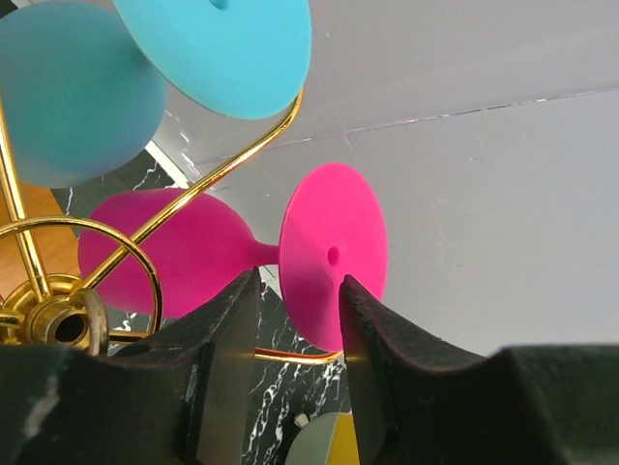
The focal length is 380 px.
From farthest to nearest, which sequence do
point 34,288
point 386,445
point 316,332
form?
point 316,332
point 34,288
point 386,445

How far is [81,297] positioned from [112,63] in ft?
0.331

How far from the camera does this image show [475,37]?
25.4cm

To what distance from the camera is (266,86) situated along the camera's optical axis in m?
0.118

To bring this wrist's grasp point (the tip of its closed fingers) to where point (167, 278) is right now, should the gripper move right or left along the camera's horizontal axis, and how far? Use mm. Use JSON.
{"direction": "left", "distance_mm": 66}

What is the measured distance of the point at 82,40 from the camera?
143 mm

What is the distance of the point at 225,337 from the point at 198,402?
0.074 feet

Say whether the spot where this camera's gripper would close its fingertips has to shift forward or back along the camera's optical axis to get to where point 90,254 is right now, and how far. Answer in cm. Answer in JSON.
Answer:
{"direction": "forward", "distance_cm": 7.5}

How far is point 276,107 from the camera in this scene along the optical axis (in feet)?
0.396

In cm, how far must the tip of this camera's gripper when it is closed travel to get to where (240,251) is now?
5.1

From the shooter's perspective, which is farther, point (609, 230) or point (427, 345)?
point (609, 230)

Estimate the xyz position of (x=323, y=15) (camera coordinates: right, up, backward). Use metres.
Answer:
(0.016, 0.165, -0.282)

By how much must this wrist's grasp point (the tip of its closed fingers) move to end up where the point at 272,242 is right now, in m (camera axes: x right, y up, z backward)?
(-0.043, 0.008, -0.416)

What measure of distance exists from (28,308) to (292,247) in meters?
0.077

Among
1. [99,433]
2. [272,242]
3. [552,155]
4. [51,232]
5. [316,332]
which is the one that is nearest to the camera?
[99,433]

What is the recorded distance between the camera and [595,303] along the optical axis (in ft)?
1.310

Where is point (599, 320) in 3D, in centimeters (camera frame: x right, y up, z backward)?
(33.0, -9.4, -41.5)

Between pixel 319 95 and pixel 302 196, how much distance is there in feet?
0.760

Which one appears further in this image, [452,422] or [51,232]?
[51,232]

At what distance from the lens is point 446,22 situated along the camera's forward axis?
25.4 cm

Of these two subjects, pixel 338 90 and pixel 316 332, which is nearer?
pixel 316 332

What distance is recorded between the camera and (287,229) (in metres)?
0.131

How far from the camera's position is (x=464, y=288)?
47.3 centimetres

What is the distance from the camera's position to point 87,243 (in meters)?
0.226

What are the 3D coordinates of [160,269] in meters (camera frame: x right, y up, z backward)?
(-0.072, -0.017, -0.190)

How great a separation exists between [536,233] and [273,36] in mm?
343

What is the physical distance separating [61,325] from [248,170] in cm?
38.4
